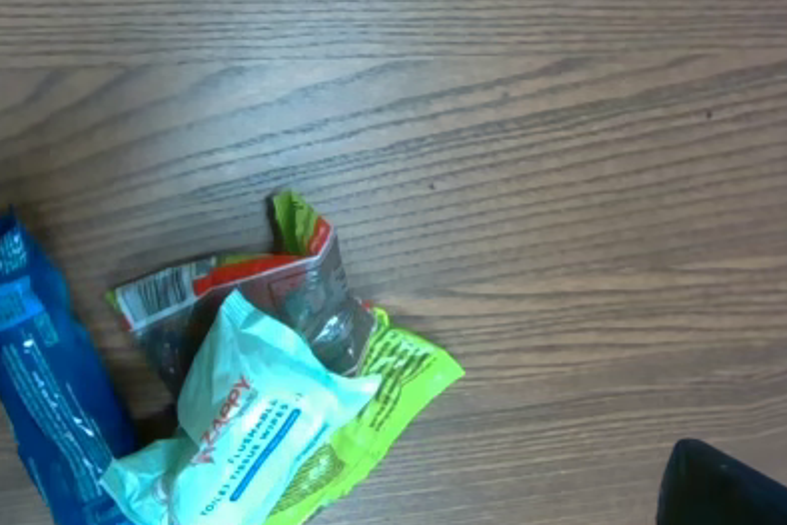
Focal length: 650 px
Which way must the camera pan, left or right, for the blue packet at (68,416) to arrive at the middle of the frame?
left

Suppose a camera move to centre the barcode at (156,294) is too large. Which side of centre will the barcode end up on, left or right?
right

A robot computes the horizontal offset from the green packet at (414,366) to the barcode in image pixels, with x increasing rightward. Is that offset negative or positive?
negative

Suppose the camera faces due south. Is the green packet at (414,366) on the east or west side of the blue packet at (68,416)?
west

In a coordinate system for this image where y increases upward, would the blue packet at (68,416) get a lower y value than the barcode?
yes

